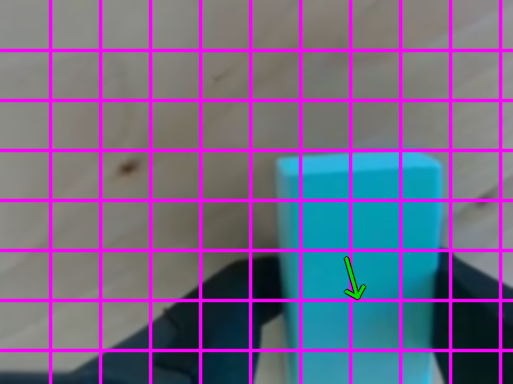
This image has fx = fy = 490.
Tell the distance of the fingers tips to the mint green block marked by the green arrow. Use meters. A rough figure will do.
That's about 0.02 m.

